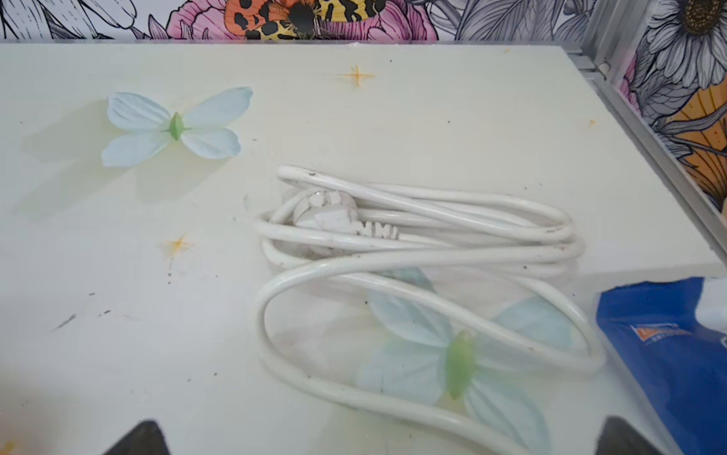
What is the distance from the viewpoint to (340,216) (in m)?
0.226

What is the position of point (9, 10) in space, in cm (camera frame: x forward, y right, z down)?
(39.8, -32.5, -18.8)

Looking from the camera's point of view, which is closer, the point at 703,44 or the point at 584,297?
the point at 584,297

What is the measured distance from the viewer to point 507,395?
0.200m

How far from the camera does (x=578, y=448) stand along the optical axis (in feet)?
0.612

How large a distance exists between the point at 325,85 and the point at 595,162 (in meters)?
0.213

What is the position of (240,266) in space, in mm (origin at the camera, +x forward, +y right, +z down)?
(240, -66, 19)

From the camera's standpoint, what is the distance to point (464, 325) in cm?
22.0

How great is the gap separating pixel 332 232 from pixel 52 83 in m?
0.281

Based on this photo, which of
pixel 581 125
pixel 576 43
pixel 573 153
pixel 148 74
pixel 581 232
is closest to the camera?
pixel 581 232

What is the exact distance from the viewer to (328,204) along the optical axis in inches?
9.03

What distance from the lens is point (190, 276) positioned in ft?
0.774

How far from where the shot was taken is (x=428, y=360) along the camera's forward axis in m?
0.209

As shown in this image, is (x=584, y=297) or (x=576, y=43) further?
(x=576, y=43)

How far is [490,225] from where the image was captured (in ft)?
0.767

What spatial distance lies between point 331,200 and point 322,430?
100 millimetres

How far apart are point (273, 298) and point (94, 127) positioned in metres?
0.193
